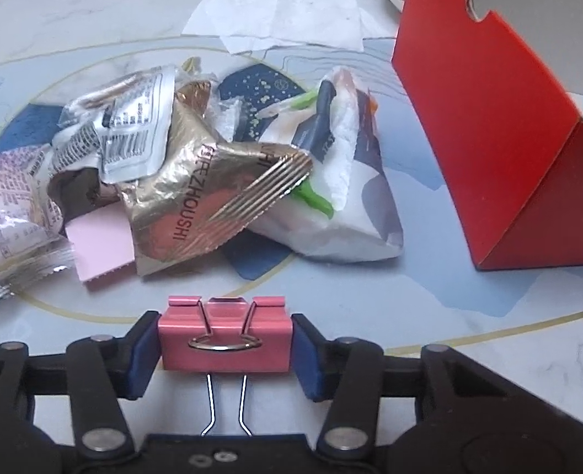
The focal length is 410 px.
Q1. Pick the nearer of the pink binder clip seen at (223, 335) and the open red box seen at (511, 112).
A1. The pink binder clip

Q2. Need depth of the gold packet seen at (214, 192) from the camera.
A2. 170 millimetres

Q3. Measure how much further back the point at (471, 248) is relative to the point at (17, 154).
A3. 34 millimetres

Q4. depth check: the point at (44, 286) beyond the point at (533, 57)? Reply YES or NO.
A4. YES

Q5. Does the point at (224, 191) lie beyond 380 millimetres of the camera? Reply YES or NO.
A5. NO

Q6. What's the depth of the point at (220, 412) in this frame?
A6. 160 millimetres

